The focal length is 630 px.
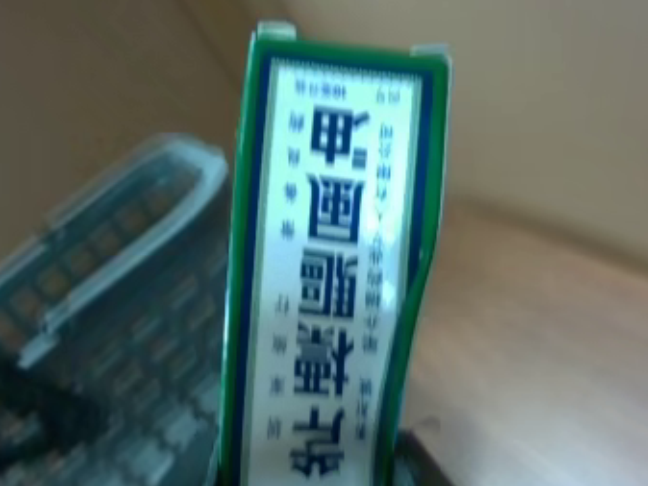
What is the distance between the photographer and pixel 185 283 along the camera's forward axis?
1.479 feet

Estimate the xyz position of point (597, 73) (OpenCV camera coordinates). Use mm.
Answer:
(196, -122, 447)

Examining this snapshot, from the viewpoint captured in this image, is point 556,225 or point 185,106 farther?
point 185,106

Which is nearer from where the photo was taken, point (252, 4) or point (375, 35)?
point (375, 35)

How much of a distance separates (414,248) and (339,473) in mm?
31

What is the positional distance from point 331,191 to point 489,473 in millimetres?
450

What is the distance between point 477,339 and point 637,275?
147 mm

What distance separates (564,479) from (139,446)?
0.998 ft

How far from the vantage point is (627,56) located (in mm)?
410

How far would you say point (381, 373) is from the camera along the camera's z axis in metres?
0.08

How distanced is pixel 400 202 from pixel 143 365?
0.40 meters

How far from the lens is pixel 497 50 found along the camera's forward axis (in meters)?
0.52

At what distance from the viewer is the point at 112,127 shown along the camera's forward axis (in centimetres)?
79.6

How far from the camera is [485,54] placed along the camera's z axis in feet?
1.78

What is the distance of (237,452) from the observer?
7.9cm

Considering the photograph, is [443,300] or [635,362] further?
[443,300]

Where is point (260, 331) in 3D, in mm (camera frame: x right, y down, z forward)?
(-8, 11, 80)

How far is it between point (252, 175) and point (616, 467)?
42.9 cm

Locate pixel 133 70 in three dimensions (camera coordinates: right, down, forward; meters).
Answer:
(-0.244, -0.222, 0.788)

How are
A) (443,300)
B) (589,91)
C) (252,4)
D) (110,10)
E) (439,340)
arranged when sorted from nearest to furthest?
1. (589,91)
2. (439,340)
3. (443,300)
4. (110,10)
5. (252,4)

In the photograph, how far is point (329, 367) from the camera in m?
0.08

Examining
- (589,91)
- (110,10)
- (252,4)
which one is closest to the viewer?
(589,91)

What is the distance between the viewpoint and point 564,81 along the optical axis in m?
0.48
